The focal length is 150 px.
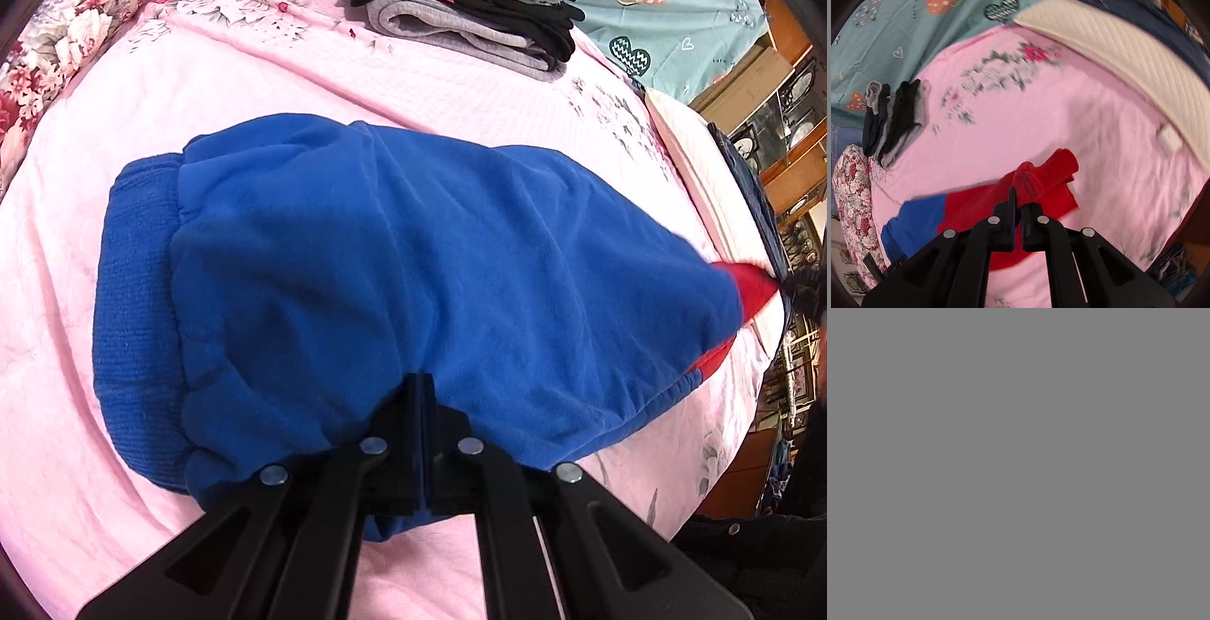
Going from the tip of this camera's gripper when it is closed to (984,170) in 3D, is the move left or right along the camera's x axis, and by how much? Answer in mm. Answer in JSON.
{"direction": "left", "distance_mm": 66}

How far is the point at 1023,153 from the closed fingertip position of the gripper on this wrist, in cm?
13.0

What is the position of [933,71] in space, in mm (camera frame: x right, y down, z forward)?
(-301, -291, 384)

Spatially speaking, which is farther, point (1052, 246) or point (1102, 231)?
point (1102, 231)

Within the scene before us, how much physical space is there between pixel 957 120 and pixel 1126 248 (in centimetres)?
42.2

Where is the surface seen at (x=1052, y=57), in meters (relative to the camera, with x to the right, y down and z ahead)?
(0.085, -0.250, 0.307)

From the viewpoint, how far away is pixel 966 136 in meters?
0.30

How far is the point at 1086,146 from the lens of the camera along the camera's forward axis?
0.23 metres

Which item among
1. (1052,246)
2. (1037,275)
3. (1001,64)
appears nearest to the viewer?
(1052,246)

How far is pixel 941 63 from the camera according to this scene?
38.0 centimetres

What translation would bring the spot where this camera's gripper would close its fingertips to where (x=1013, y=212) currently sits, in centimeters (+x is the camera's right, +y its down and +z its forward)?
(-0.5, -0.1, -4.4)

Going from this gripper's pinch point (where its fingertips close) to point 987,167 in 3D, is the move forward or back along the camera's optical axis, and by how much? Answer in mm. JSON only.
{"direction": "forward", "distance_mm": 136}

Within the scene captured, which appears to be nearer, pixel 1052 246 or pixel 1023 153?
pixel 1052 246

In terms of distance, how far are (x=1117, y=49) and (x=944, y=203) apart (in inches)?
18.99

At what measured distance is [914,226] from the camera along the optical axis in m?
0.26

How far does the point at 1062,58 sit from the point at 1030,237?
1.261 feet

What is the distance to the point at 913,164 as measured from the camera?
336mm

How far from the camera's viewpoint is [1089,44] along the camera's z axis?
22.8cm

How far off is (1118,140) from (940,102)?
1.453 ft

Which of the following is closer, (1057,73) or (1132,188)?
(1132,188)

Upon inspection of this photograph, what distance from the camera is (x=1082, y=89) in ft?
0.86

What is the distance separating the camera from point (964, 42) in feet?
1.19

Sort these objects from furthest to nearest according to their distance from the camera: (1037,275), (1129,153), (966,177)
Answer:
(966,177), (1129,153), (1037,275)

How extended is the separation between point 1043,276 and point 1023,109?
303 millimetres

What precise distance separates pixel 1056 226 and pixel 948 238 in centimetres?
5.9

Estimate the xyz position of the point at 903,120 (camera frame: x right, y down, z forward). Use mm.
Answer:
(-308, -90, 288)

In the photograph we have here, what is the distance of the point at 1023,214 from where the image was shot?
8.7 centimetres
